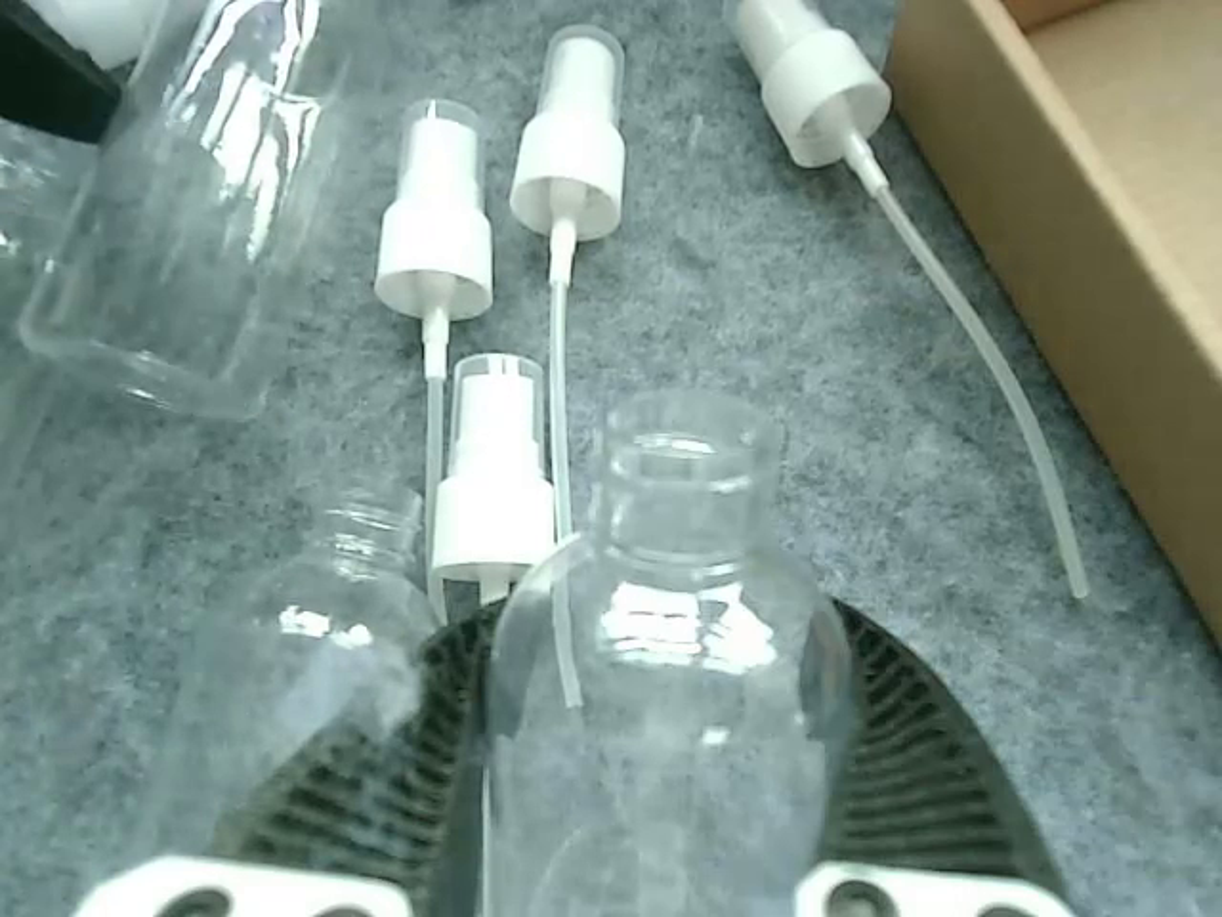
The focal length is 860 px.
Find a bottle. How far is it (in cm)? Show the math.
Position in the image: (621, 736)
Opposite edges: (493, 655), (848, 655)
Size in the image = 848 − 493 = 355 px
Physical size ≈ 4.5 cm
Distance from the camera = focal length × physical size / size in the image = 860 × 4.5 / 355 = 10.9 cm
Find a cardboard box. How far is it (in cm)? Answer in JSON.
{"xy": [1066, 132], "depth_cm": 14.7}
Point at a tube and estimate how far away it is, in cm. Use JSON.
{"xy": [1054, 495], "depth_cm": 16.9}
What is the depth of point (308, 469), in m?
0.177
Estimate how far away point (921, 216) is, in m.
0.190
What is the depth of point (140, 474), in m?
0.178
